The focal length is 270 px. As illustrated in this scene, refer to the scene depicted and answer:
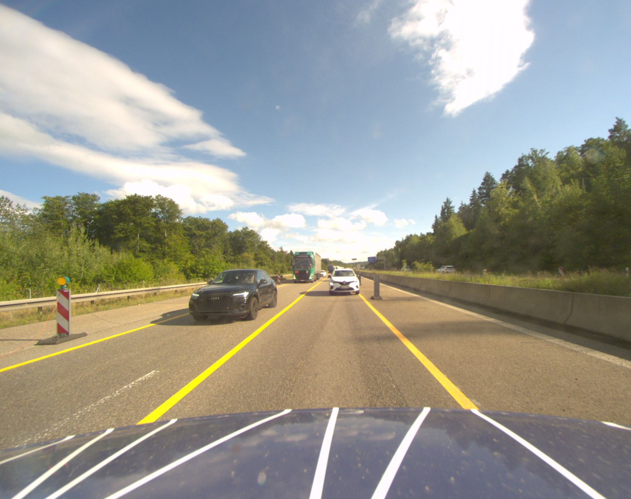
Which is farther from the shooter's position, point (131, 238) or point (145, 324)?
point (131, 238)

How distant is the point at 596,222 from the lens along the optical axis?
86.7 feet

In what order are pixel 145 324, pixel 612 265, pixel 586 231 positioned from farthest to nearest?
pixel 586 231
pixel 612 265
pixel 145 324

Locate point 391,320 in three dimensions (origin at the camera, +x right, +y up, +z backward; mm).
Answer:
(2418, -2259, -8172)

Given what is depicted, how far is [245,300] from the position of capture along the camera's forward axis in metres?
8.36

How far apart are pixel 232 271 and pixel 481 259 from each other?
152ft

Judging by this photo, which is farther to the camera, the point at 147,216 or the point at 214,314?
the point at 147,216

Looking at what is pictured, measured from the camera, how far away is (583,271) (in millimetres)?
27621

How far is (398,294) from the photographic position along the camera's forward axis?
631 inches

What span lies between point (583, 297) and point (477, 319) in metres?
2.55

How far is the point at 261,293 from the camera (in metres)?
9.59

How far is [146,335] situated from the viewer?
24.5ft

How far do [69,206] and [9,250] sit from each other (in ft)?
237

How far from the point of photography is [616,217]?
25.5 metres

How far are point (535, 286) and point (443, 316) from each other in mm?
2788

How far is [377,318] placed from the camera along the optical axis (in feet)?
28.4

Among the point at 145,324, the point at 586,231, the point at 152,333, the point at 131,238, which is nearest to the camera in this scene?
the point at 152,333

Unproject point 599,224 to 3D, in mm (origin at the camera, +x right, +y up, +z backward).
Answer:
(29556, 2578, -26049)

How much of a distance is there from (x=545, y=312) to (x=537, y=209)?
119 feet

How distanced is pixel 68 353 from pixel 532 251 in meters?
48.8

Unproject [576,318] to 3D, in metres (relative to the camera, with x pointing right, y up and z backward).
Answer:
(6.08, -1.59, -5.68)

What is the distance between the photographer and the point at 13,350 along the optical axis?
647 cm

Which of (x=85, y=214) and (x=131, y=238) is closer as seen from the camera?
(x=131, y=238)
